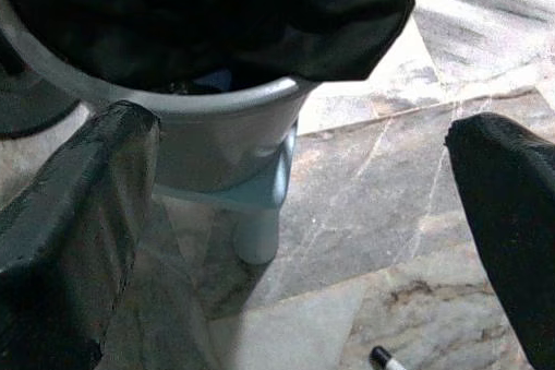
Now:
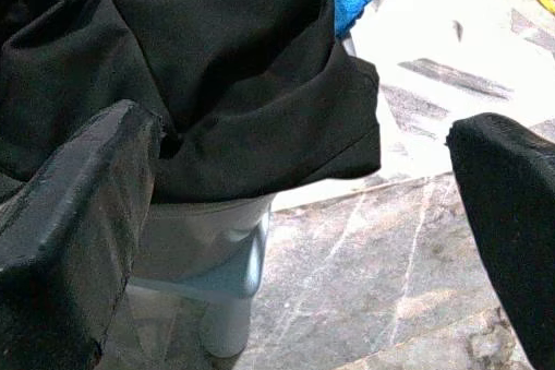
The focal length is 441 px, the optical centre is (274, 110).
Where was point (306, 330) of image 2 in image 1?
[332, 242]
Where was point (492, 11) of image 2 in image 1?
out of view
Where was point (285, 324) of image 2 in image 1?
[312, 237]
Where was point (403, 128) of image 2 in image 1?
[434, 53]
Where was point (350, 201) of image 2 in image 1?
[377, 125]
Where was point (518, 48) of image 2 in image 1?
out of view
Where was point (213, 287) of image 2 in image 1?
[242, 199]
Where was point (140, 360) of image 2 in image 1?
[180, 265]
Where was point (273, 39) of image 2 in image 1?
out of view
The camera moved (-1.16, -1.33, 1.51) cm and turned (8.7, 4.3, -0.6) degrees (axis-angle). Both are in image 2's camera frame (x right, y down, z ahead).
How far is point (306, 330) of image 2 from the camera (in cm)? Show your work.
In image 1: (332, 242)
Lens distortion: small
With the camera's turn undone = (332, 242) rotated by (-8.7, -4.3, 0.6) degrees = (299, 318)
Shift in y = 318 - 330 = -12 px
Pixels from centre = 318 - 110 = 208 px
Depth = (focal length * move down - pixels from centre * move ahead) / shift = (441 * (-1.33) - 208 * 1.51) / (-12) = (-586.53 - 314.08) / (-12) = -900.61 / (-12) = 75.1 cm
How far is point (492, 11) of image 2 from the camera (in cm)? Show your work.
In image 1: out of view, so can't triangulate
Depth by eye ~ 141.5 cm
